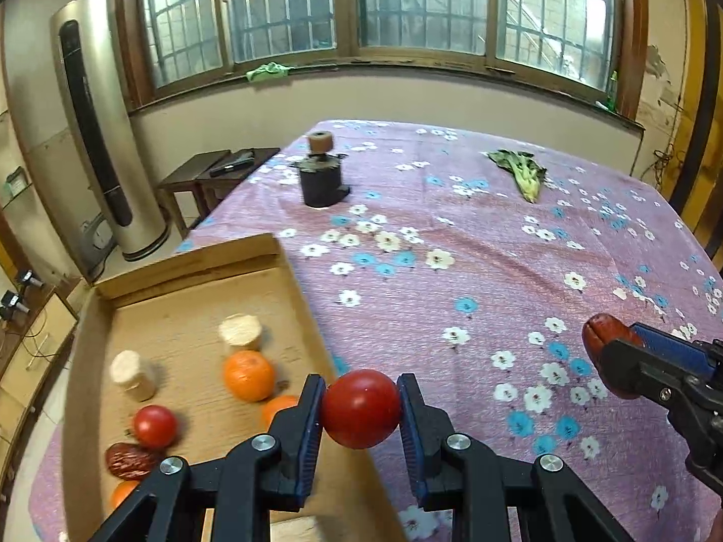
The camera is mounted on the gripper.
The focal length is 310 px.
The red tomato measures 1 inch across.
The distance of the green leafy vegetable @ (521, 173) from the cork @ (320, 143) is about 13 inches.
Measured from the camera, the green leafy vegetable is 17 inches away.
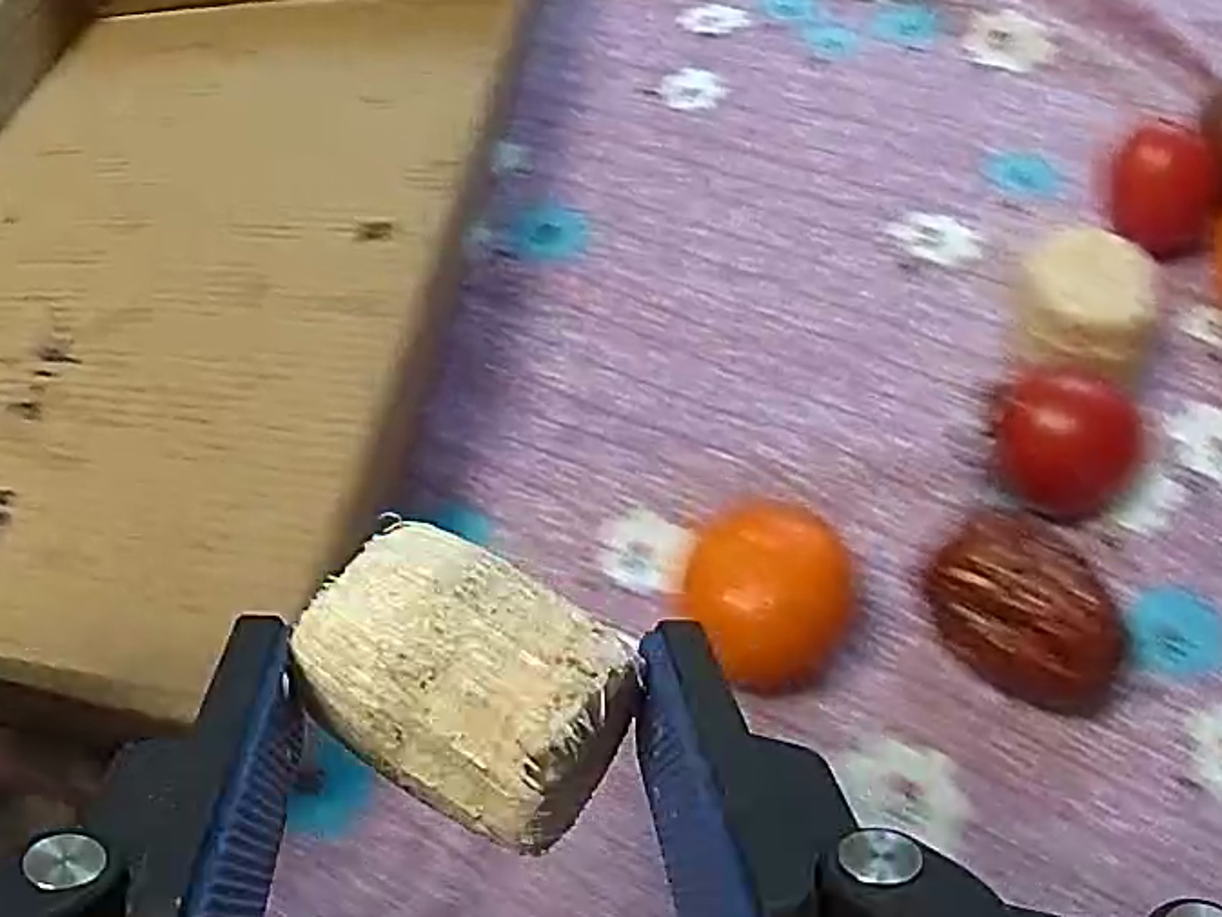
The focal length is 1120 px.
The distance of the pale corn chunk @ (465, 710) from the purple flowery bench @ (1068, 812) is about 5 inches.
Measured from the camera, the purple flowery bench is 6 inches away.
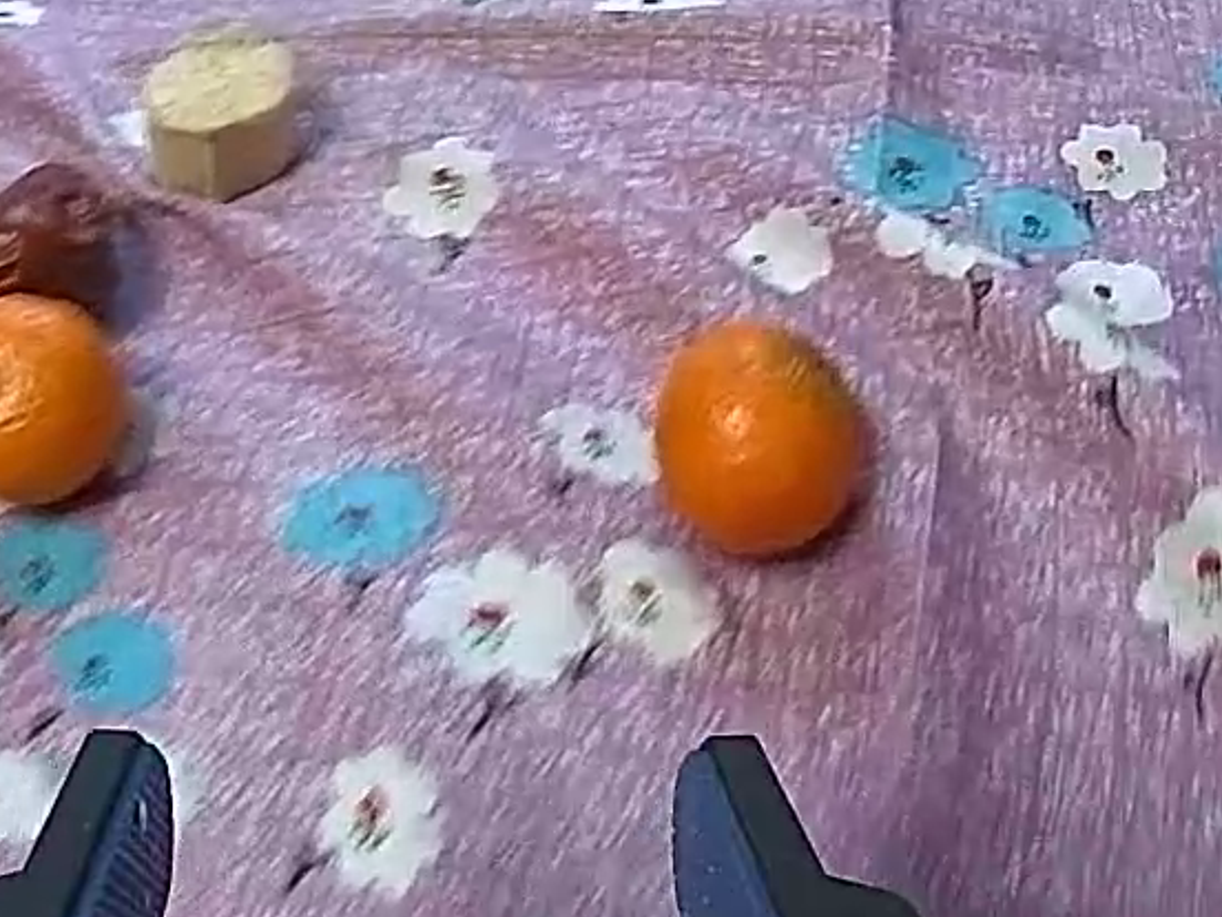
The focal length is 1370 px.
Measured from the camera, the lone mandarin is 7 inches away.
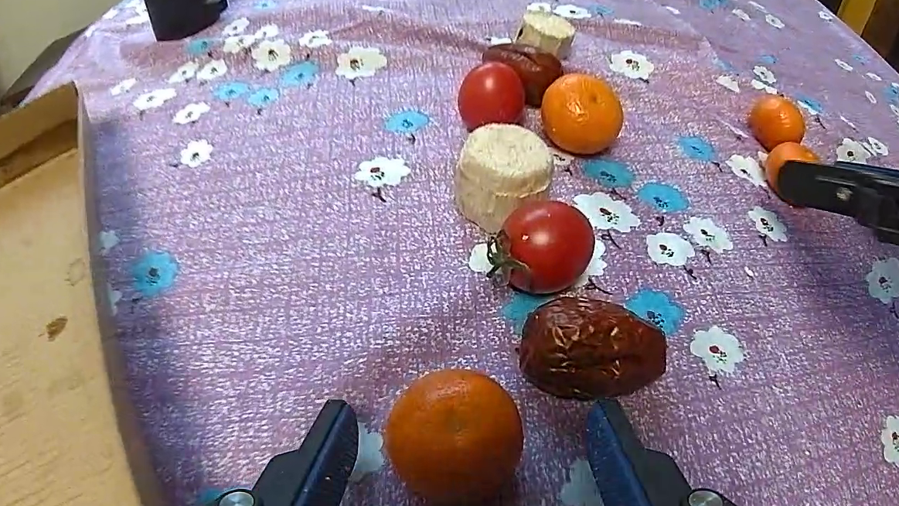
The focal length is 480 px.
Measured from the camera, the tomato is 6 inches away.
